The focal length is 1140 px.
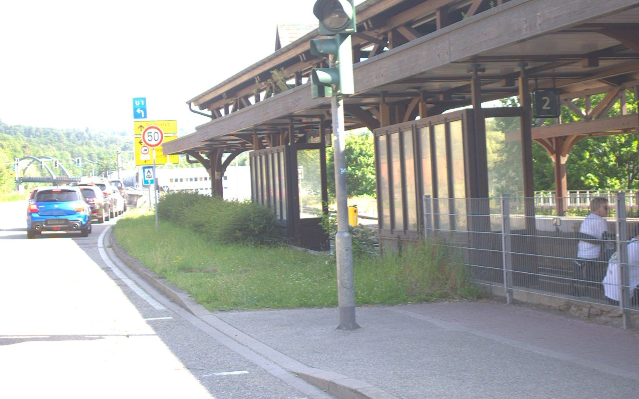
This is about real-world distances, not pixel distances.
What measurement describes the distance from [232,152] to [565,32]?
29193mm

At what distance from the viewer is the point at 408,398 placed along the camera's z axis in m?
7.36

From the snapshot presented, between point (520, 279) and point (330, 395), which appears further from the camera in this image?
point (520, 279)

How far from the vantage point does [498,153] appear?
1473 cm

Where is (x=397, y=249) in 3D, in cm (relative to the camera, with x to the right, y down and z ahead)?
(111, 75, 1588)

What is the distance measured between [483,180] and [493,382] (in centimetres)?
672

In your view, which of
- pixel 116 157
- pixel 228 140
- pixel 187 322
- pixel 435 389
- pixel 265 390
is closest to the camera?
pixel 435 389

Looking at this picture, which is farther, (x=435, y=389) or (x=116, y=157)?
(x=116, y=157)

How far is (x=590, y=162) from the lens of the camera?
5025 centimetres

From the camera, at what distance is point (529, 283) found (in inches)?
487

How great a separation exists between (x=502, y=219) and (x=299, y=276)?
4.16 meters

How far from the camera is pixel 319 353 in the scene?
983 cm

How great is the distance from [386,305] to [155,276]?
5.20m

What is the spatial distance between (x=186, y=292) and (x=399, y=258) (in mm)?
2839

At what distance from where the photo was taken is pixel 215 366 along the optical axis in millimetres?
9503

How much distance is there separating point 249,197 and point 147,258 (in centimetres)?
735

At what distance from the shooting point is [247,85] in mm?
35857

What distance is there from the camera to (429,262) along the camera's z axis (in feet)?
47.2

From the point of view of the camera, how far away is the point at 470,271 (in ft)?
45.2

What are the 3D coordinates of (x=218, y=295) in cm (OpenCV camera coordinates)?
(-118, 118, 1363)

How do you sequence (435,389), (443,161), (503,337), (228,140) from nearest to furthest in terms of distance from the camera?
1. (435,389)
2. (503,337)
3. (443,161)
4. (228,140)

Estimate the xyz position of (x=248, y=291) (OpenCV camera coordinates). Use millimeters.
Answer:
(-858, 1178, 14105)

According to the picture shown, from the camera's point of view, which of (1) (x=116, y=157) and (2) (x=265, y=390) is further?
(1) (x=116, y=157)
